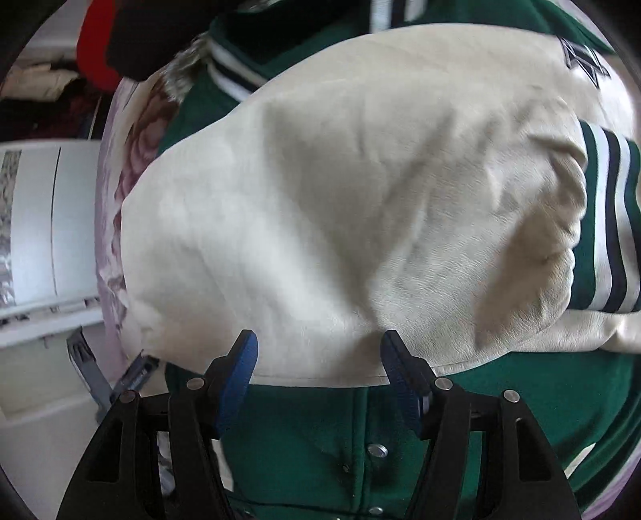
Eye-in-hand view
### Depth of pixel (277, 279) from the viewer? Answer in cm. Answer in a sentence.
The picture puts pixel (277, 279) at a depth of 14.4 centimetres.

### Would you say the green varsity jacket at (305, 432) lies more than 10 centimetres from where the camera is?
Yes

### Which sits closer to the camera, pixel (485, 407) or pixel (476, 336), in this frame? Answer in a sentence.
In the depth comparison of pixel (485, 407) and pixel (476, 336), the closer one is pixel (485, 407).

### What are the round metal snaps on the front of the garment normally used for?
Fastening it closed

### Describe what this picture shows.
A green jacket with cream sleeves and striped trim lies on a patterned surface, with black gripper jaws in front of it.

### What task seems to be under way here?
Folding a jacket

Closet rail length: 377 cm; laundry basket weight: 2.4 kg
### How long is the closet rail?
The closet rail is 377 cm long.

